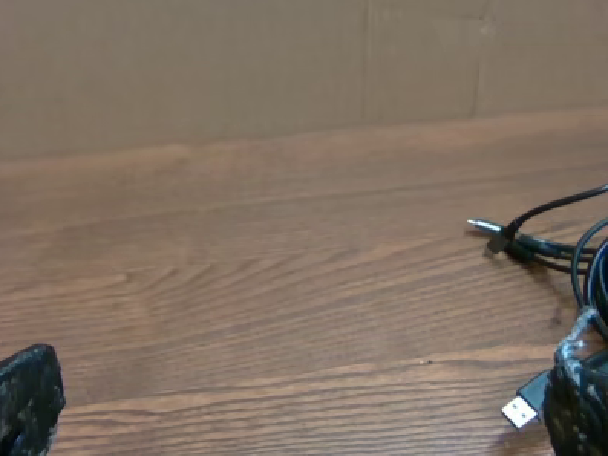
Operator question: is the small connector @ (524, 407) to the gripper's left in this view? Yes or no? no
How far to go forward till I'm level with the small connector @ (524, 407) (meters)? ~0.102 meters
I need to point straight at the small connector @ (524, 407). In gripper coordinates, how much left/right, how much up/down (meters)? 0.106 meters to the right and 0.126 meters down
